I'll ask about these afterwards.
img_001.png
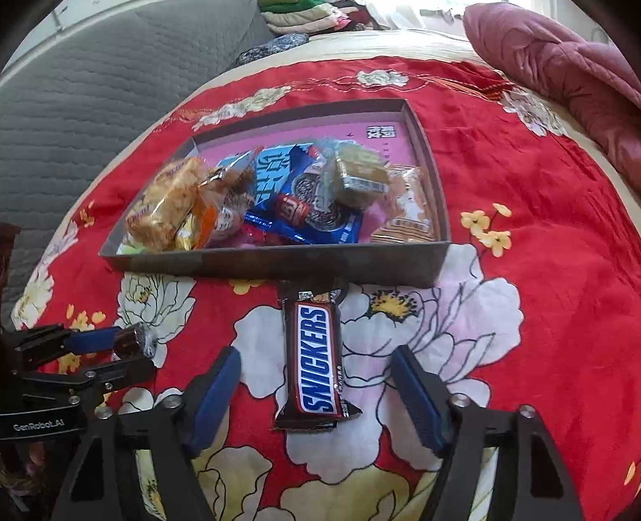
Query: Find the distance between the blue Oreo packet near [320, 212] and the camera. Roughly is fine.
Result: 146 millimetres.
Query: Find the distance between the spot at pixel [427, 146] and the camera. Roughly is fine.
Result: 170 millimetres.
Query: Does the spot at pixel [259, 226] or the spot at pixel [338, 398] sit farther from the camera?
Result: The spot at pixel [259, 226].
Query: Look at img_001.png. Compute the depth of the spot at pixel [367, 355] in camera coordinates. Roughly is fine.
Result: 123 millimetres.
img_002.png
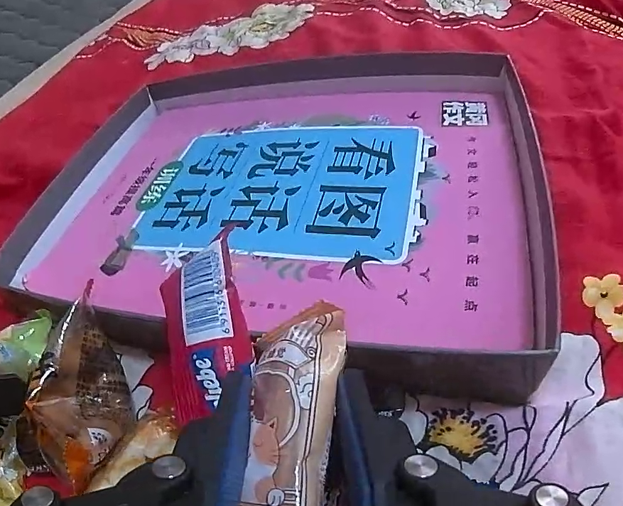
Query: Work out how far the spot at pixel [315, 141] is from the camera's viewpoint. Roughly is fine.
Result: 280 millimetres.
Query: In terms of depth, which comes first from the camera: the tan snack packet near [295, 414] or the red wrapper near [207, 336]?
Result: The tan snack packet.
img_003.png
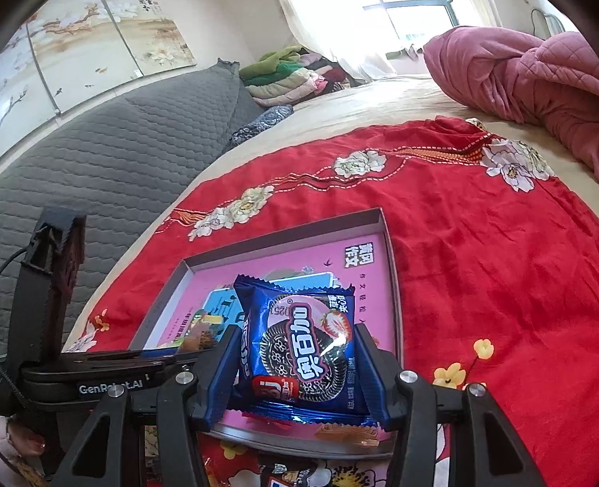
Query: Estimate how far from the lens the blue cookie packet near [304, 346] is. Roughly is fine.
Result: 100 millimetres.
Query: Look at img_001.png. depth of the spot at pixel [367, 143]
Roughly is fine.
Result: 243 millimetres.
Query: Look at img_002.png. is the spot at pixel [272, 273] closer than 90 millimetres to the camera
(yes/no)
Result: No.
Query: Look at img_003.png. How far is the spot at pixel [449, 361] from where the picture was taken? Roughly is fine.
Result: 132 millimetres.
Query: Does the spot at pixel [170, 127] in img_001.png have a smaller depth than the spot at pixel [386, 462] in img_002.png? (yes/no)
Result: No.
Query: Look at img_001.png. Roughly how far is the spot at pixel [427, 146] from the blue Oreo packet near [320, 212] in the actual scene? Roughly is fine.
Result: 104 millimetres.
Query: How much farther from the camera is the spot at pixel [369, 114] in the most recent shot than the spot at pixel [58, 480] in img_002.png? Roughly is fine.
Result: 522 millimetres.
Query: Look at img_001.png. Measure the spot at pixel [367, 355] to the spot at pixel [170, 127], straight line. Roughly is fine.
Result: 629 millimetres.
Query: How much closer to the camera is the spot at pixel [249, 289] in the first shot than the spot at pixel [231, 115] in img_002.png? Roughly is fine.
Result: 174 millimetres.
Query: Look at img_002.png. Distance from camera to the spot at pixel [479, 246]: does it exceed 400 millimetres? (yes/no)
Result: No.
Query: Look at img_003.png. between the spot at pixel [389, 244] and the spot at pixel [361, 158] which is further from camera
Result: The spot at pixel [361, 158].
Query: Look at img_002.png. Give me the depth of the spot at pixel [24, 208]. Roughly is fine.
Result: 331 millimetres.
